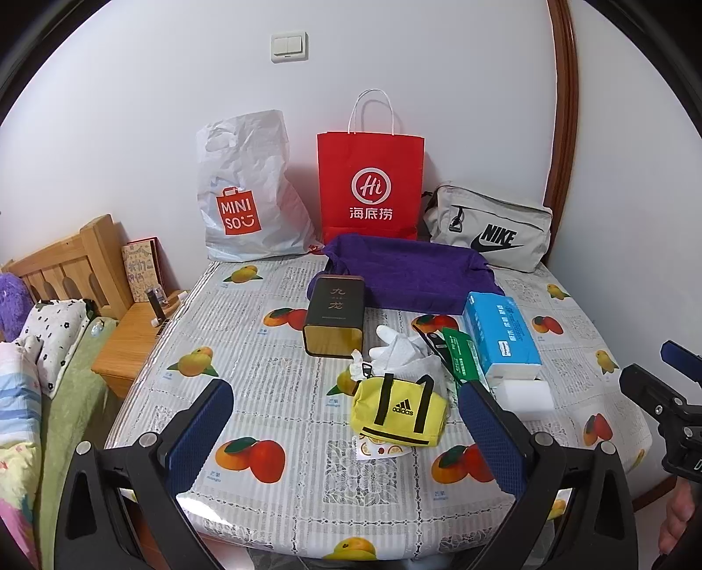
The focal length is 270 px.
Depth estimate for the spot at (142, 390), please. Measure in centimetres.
30.5 cm

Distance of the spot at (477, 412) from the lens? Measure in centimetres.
8.9 cm

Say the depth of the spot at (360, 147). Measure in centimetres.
49.1 cm

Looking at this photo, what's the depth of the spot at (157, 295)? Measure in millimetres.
689 mm

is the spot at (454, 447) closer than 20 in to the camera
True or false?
True

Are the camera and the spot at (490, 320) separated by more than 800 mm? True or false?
False

